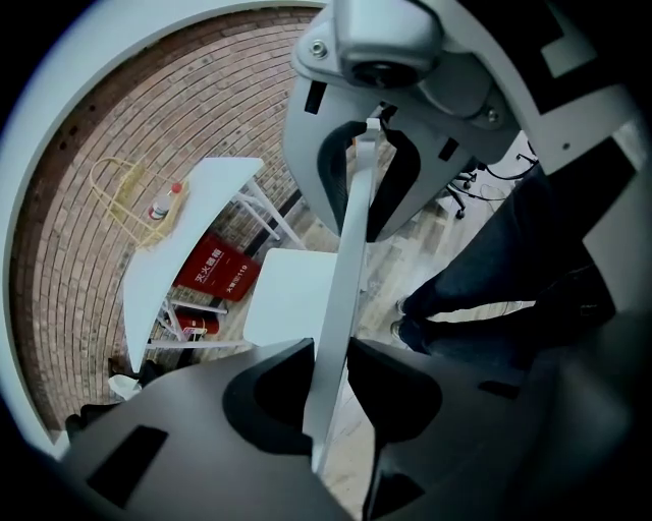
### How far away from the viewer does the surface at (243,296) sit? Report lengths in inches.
42.9 in.

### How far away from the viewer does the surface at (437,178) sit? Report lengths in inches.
2.9 in.

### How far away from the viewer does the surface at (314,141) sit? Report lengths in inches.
2.8 in.

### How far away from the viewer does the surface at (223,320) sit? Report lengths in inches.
41.3 in.

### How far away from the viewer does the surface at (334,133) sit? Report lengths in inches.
2.6 in.

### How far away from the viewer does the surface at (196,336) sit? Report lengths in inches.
37.5 in.

